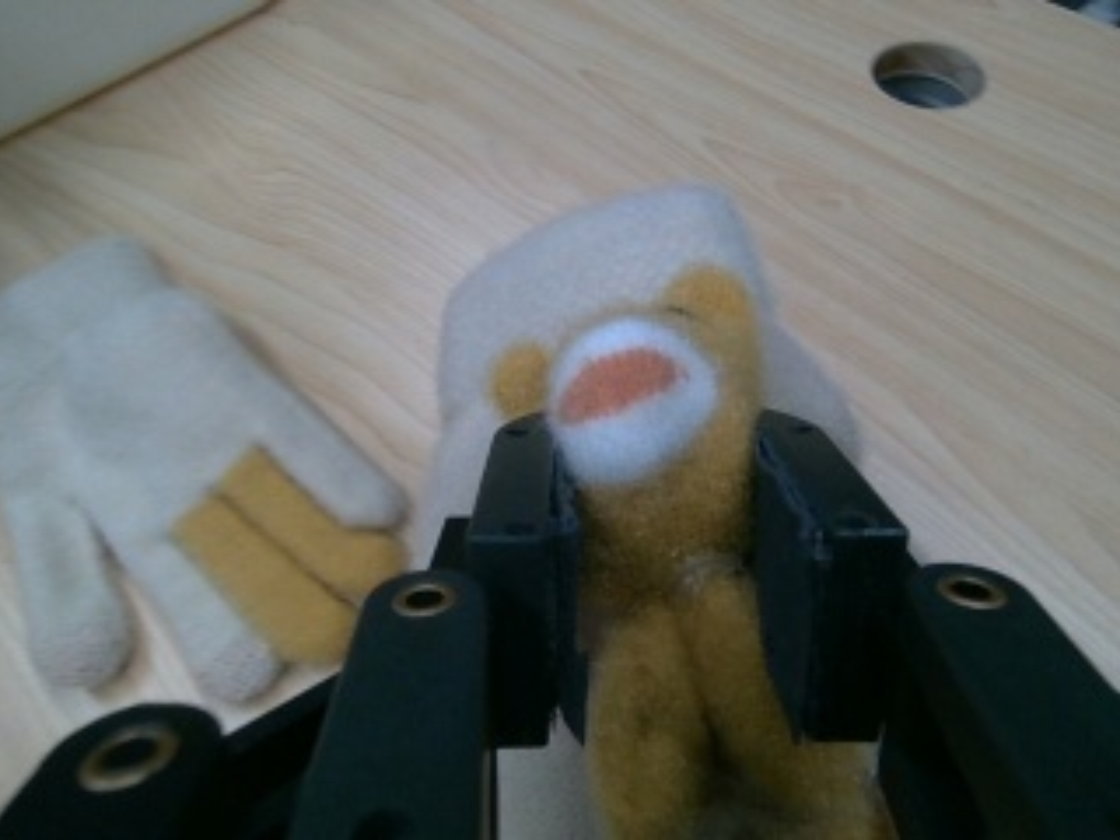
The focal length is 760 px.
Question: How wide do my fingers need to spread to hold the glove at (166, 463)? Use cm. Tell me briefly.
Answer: roughly 10.4 cm

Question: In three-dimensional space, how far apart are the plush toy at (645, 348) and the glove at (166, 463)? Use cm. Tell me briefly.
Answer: ~19.9 cm

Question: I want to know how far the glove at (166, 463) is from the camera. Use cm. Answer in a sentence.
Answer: It's about 23.4 cm away.

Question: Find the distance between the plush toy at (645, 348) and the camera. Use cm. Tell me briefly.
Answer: 9.1 cm from the camera.

